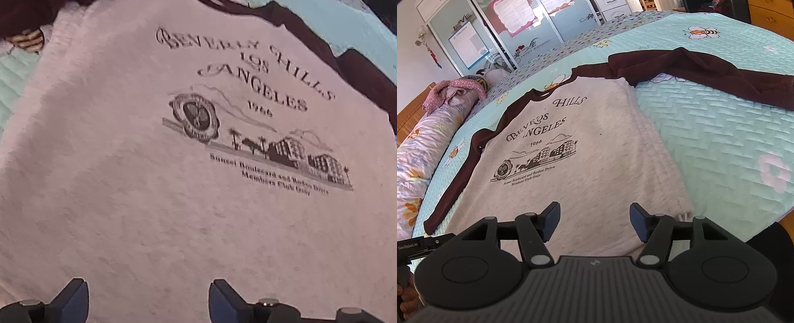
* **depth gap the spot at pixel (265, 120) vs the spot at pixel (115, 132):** 102 mm
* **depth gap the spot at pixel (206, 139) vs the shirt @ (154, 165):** 43 mm
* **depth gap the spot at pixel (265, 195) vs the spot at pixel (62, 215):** 87 mm
